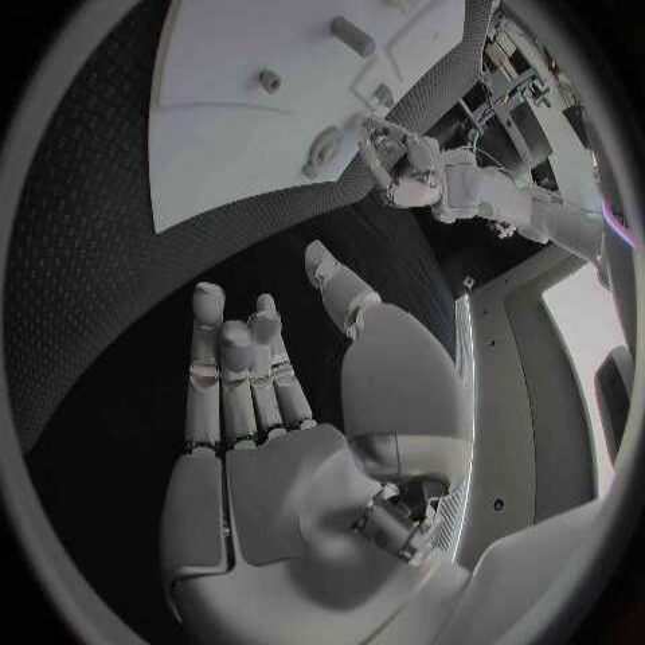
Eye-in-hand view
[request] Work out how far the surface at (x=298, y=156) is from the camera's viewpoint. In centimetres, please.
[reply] In this image, the depth of the surface at (x=298, y=156) is roughly 22.4cm.
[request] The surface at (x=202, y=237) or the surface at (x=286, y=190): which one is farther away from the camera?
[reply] Comparing the surface at (x=202, y=237) with the surface at (x=286, y=190), the object at greater depth is the surface at (x=286, y=190).
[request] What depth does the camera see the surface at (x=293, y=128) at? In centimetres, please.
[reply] The surface at (x=293, y=128) has a depth from the camera of 16.8cm.
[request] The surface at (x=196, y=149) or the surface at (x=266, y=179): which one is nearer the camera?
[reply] In the depth comparison of the surface at (x=196, y=149) and the surface at (x=266, y=179), the closer one is the surface at (x=196, y=149).
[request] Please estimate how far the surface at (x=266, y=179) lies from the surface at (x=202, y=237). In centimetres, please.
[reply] The real-world distance between the surface at (x=266, y=179) and the surface at (x=202, y=237) is approximately 11.3cm.
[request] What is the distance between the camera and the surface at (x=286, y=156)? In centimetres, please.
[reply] The depth of the surface at (x=286, y=156) is 20.7cm.
